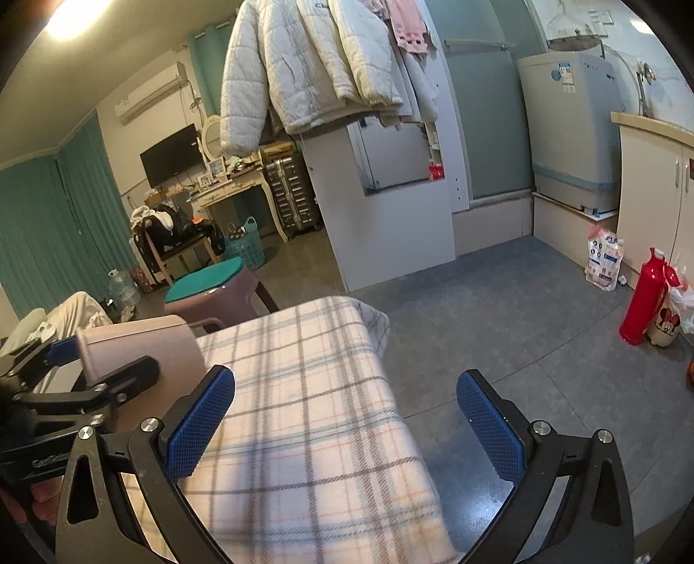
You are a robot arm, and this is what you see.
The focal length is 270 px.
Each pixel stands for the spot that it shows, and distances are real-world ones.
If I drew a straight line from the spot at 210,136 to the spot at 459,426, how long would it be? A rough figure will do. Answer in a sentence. The direct distance between the spot at 210,136 and the spot at 459,426 works out to 288 centimeters.
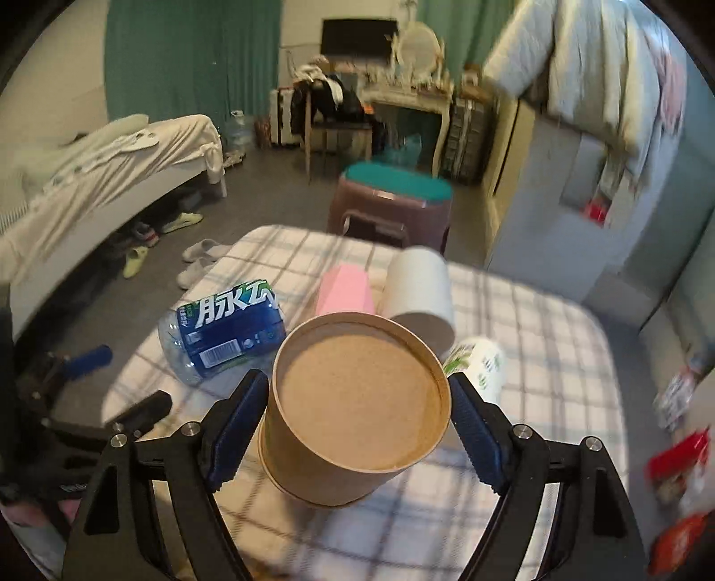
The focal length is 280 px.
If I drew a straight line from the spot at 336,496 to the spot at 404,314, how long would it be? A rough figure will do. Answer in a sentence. The direct distance between the spot at 336,496 and the spot at 404,314 works out to 15 centimeters.
